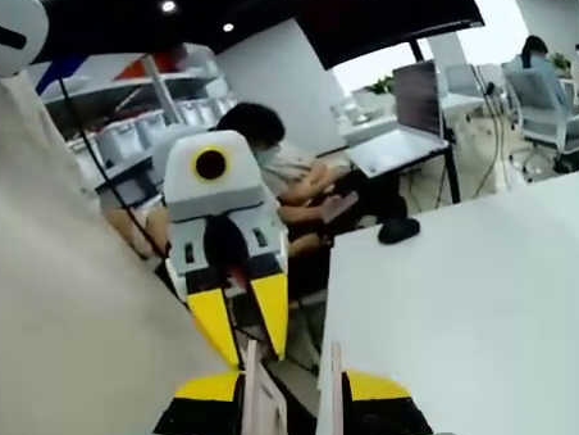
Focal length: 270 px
In camera coordinates, the point at 137,102 has a depth of 2.109 metres.
Measured point to point, the point at 486,372 and the point at 113,53 are 3.641 metres apart.
The point at 405,268 is at a depth of 0.481 metres.
